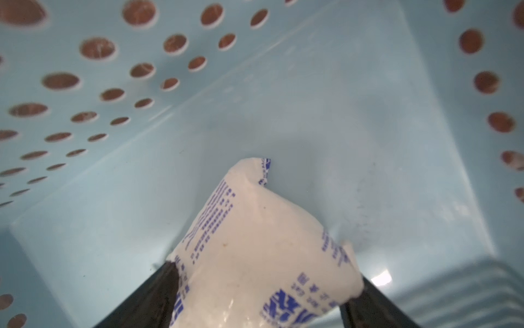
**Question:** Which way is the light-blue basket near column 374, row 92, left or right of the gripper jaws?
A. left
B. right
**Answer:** B.

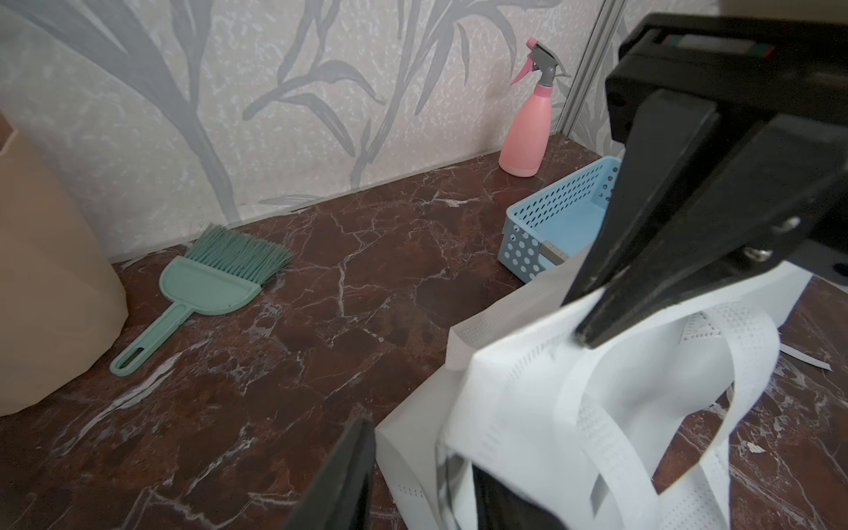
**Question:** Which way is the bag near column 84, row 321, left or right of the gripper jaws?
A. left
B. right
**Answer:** A.

